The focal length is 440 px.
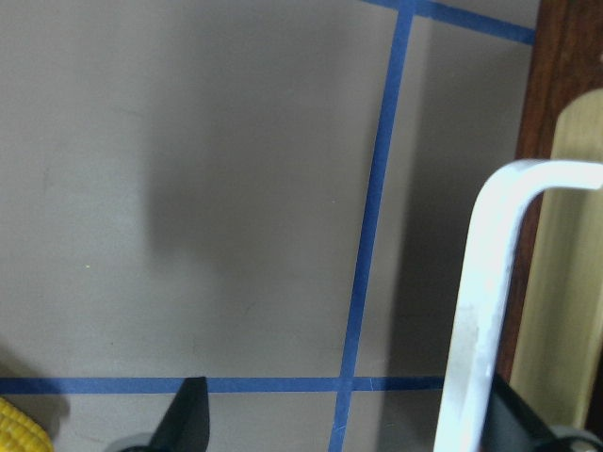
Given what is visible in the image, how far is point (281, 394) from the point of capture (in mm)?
283

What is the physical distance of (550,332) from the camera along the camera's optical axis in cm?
17.2

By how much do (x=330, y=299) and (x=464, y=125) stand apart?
14.1 cm

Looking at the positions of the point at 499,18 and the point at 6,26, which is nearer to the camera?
the point at 6,26

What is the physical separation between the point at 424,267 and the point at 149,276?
174mm

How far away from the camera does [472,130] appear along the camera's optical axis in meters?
0.282

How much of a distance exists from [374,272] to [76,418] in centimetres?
19.8

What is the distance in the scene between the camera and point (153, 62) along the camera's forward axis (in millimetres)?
229

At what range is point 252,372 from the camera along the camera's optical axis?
0.276 m

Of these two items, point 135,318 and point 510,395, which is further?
point 135,318

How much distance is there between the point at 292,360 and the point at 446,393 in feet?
0.489

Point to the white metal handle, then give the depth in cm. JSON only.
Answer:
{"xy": [480, 311], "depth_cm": 13.7}

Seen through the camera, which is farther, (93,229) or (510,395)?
(93,229)

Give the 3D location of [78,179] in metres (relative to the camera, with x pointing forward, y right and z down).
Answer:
(0.231, -0.119, -0.026)

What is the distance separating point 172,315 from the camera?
0.256m

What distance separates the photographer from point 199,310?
25.9cm

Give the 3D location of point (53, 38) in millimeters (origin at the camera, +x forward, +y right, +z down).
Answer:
(216, -124, -94)

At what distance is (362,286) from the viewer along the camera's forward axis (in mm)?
283
